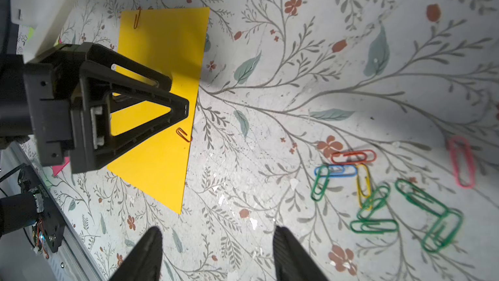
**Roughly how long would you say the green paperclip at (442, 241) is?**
3.0 cm

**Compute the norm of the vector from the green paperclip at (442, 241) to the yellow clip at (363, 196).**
4.3 cm

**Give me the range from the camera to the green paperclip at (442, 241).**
13.0 cm

